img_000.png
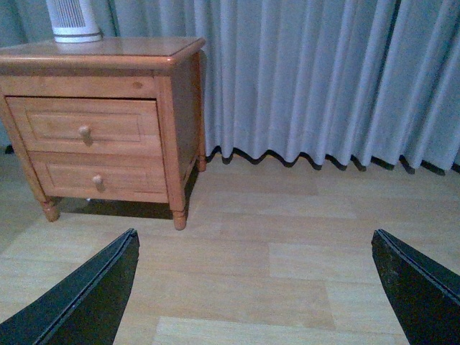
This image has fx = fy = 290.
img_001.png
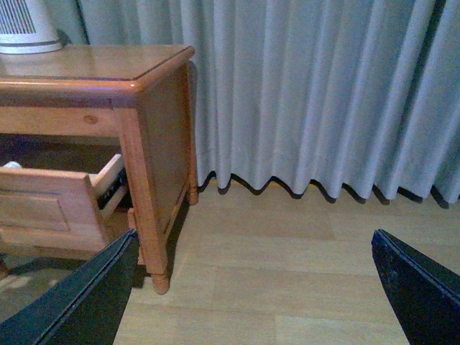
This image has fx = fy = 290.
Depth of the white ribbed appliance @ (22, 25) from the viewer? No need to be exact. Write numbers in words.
six hundred eighteen millimetres

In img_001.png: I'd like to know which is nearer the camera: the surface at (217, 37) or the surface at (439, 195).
the surface at (217, 37)

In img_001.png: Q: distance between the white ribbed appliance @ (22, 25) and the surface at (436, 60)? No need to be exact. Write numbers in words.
nine hundred ninety-one millimetres

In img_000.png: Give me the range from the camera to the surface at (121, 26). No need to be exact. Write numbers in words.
nine hundred six millimetres

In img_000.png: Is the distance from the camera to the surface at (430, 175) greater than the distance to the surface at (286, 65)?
yes

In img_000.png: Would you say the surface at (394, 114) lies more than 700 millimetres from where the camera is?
yes

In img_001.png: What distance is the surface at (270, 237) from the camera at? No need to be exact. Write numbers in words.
eight hundred seventy-six millimetres

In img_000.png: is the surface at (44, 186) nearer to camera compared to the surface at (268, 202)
yes

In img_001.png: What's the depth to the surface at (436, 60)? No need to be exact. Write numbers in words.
seven hundred thirty-one millimetres

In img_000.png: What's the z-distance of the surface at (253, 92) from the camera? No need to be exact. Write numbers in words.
one thousand forty-five millimetres

